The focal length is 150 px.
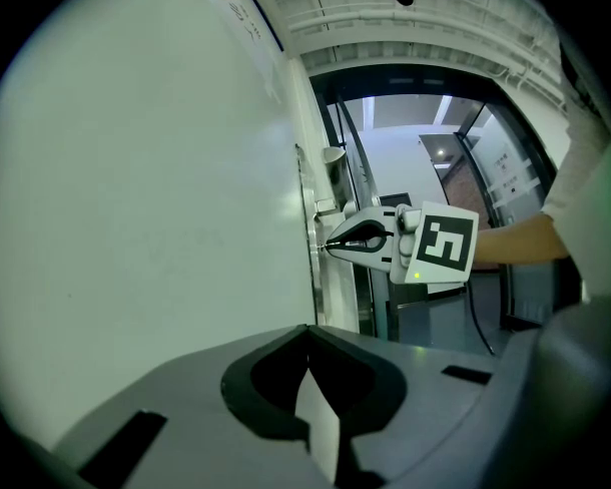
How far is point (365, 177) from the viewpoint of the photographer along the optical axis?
67.5 cm

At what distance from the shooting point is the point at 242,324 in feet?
0.273

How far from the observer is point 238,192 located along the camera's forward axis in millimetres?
100

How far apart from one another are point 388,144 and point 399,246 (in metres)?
4.011

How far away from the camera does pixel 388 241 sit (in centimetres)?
19.2

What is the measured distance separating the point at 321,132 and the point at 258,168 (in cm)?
39.3

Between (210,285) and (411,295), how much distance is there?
3.165 m

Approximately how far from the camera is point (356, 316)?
0.341 metres

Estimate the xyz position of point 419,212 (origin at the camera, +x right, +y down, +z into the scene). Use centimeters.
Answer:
(13.3, -3.7, 15.1)

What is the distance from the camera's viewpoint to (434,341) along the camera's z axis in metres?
1.428

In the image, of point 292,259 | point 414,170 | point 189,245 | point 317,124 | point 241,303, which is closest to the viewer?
point 189,245

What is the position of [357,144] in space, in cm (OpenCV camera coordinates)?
(26.8, -52.1, 68.7)

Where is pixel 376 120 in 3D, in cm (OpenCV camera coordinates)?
(170.5, -300.6, 288.1)

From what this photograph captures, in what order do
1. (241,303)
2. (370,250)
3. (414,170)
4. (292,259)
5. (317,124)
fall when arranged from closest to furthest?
1. (241,303)
2. (292,259)
3. (370,250)
4. (317,124)
5. (414,170)

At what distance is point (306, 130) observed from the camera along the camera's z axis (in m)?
0.358

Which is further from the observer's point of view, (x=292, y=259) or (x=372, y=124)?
(x=372, y=124)

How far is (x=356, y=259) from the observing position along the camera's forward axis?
8.33 inches

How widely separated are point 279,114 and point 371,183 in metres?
0.549

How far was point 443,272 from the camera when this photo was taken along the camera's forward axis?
0.409ft

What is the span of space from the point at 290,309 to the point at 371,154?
3797mm

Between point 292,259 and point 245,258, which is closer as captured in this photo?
point 245,258

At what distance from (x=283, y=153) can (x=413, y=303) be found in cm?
316.7

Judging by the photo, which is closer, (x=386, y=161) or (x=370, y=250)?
(x=370, y=250)
